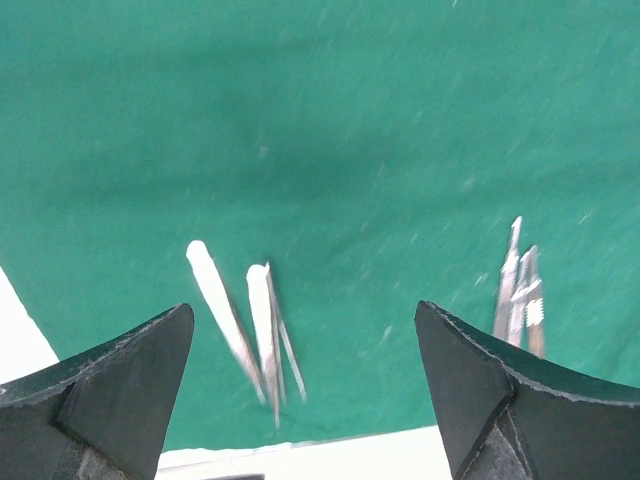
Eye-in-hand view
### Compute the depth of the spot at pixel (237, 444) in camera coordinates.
~321 mm

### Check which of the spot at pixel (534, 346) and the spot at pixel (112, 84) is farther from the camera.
the spot at pixel (534, 346)

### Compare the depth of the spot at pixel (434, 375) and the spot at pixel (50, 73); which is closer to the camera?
the spot at pixel (434, 375)

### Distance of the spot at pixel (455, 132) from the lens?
~209 mm

